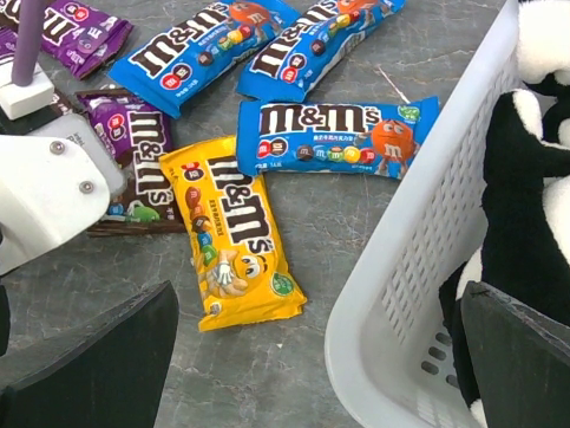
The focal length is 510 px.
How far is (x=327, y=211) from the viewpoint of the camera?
0.34 m

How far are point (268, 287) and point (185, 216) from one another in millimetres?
72

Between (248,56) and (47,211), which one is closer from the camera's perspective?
(47,211)

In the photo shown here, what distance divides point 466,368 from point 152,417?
0.551ft

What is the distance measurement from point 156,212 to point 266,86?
11.4cm

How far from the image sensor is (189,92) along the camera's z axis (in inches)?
14.05

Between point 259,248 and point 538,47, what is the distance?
18.7 cm

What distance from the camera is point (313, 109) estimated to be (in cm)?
34.2

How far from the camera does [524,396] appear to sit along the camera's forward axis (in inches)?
3.92

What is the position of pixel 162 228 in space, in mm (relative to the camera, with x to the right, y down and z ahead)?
(-78, 10, 334)

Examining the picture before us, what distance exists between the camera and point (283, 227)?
336mm

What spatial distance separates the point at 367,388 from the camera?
19.2 cm

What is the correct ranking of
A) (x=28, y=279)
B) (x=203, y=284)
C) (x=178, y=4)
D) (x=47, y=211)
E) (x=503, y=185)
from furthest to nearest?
(x=178, y=4) > (x=28, y=279) > (x=203, y=284) > (x=503, y=185) > (x=47, y=211)

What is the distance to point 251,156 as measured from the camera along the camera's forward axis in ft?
1.10

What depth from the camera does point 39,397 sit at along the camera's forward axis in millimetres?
80

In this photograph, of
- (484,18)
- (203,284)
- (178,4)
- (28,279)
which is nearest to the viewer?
(203,284)

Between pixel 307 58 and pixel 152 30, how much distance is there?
141 millimetres

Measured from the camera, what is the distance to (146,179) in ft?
1.11

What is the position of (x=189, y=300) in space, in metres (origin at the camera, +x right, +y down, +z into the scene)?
(-0.060, 0.055, 0.324)

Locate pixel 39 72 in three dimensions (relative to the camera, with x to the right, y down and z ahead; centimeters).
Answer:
(-10.0, -5.8, 21.9)

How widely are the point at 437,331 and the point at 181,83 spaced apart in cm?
23.5

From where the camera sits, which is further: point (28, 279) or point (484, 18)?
point (484, 18)

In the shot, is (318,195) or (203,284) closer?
(203,284)
